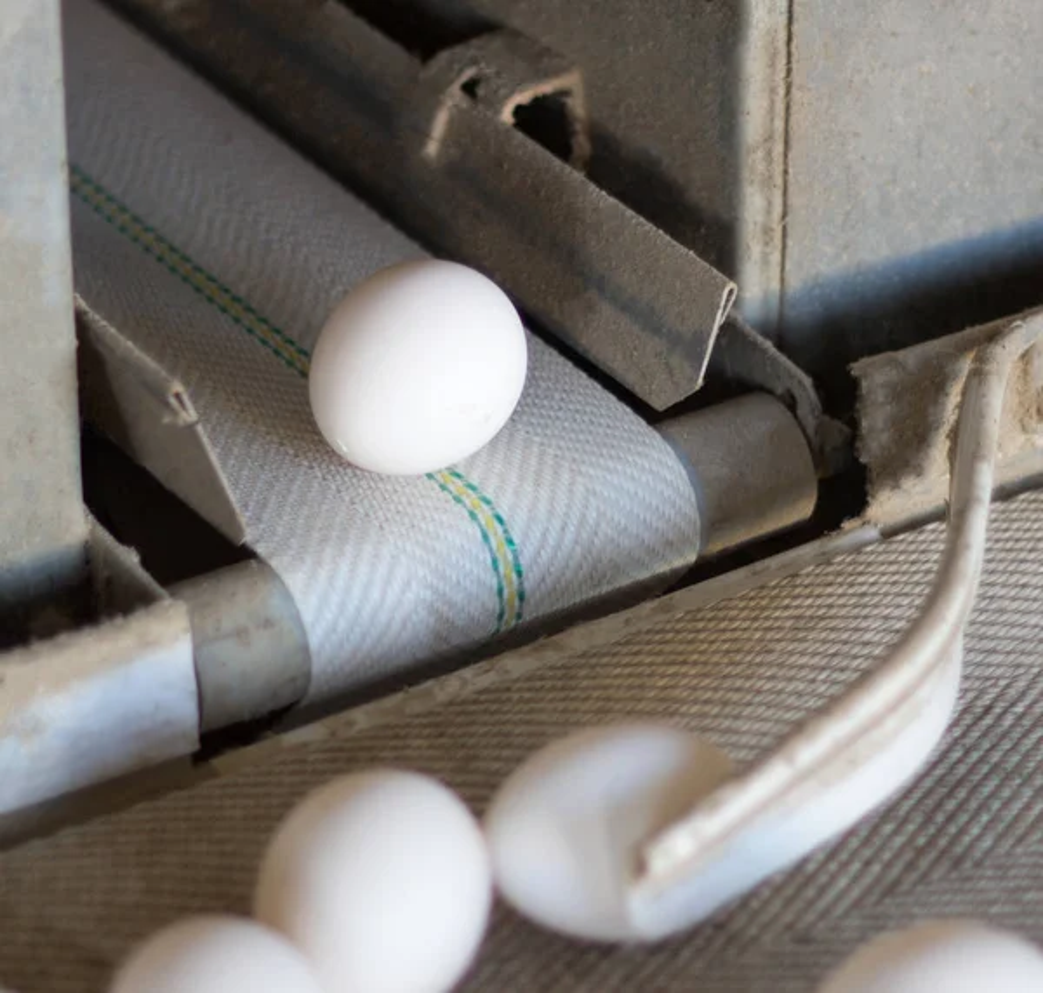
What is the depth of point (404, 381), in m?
0.880
